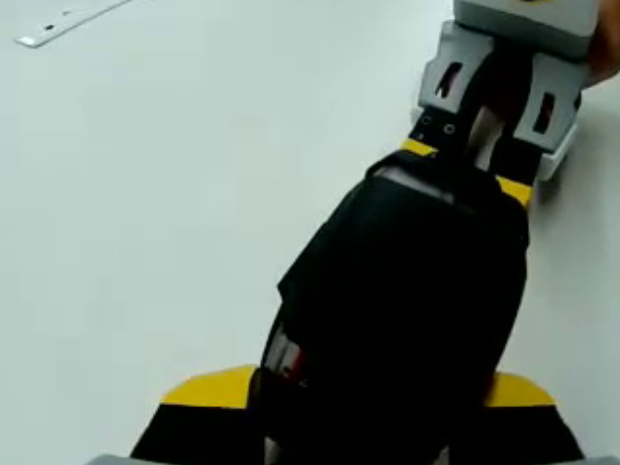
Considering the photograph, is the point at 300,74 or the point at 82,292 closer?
the point at 82,292

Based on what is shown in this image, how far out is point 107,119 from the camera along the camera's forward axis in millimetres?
219

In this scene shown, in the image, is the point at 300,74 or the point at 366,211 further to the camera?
the point at 300,74

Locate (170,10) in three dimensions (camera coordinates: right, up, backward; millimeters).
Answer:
(-139, 199, -328)

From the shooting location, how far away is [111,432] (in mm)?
118

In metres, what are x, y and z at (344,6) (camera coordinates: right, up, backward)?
(0.029, 0.222, -0.362)

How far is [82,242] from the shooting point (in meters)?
0.165

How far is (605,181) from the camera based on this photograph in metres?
0.220

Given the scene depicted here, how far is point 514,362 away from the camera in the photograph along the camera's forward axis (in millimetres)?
143

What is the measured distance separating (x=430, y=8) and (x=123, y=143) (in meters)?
0.357

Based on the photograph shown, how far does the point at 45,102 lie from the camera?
0.228 metres

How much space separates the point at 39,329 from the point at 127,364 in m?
0.043

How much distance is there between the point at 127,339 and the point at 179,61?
8.05 inches

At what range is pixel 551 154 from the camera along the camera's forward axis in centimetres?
16.2

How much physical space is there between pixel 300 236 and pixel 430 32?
10.87 inches

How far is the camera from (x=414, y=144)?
0.585ft

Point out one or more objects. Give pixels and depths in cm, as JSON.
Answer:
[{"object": "case", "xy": [397, 304], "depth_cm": 7.2}]

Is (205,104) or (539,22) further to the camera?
(205,104)
